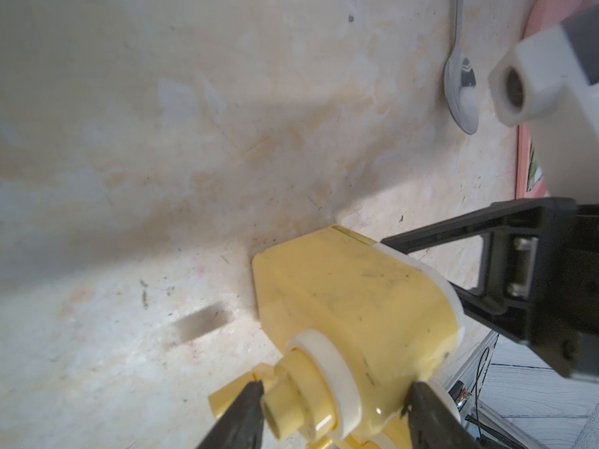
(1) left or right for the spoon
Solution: Right.
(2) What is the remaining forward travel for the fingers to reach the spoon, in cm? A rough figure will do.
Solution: Around 15 cm.
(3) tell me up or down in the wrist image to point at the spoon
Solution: Up.
